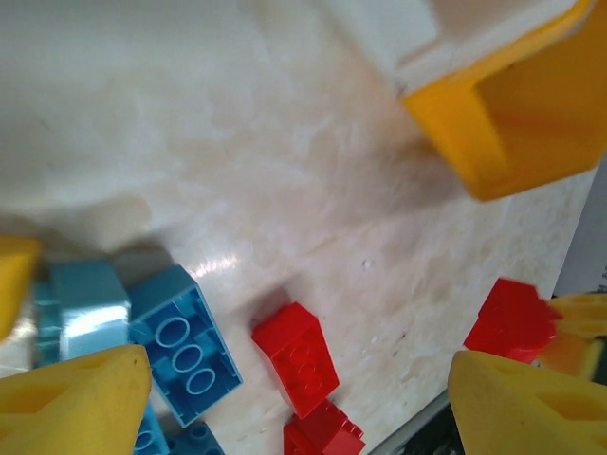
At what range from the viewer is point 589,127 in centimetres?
20.6

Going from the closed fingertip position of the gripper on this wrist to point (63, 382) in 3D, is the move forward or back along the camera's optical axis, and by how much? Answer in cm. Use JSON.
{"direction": "back", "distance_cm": 2.3}

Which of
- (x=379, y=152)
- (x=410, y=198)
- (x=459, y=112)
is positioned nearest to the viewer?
(x=459, y=112)

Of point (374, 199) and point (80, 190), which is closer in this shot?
point (80, 190)

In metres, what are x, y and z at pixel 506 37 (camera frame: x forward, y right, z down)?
(0.133, 0.076, -0.070)

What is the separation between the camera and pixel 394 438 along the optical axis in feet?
1.24

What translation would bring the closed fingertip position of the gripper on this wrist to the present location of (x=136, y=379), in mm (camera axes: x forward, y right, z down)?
(-7, -39, 1)

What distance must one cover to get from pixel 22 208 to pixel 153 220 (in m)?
0.04

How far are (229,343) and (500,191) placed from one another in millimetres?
184

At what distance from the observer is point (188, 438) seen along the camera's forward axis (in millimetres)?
188

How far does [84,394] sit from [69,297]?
2.13 inches

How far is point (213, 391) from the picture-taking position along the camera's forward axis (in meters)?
0.17

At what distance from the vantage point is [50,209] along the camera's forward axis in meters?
0.12

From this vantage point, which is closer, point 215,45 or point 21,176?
point 21,176

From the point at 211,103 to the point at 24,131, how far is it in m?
0.06

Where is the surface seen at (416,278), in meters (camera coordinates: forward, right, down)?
(0.289, 0.093, 0.037)

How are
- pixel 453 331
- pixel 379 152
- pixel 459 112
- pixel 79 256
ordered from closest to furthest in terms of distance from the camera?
pixel 79 256 < pixel 459 112 < pixel 379 152 < pixel 453 331

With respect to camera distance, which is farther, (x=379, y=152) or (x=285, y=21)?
(x=379, y=152)

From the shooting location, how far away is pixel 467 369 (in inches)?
3.34

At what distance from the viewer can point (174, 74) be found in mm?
131

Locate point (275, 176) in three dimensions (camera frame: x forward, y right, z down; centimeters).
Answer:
(17.3, -1.0, -2.5)

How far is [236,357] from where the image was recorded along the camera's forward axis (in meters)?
0.20

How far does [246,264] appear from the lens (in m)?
0.18

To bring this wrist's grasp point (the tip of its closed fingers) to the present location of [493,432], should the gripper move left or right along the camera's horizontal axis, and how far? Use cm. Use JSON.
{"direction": "right", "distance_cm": 3.9}

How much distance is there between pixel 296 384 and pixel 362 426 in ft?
0.52

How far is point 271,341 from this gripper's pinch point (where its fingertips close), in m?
0.10

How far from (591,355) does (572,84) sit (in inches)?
6.03
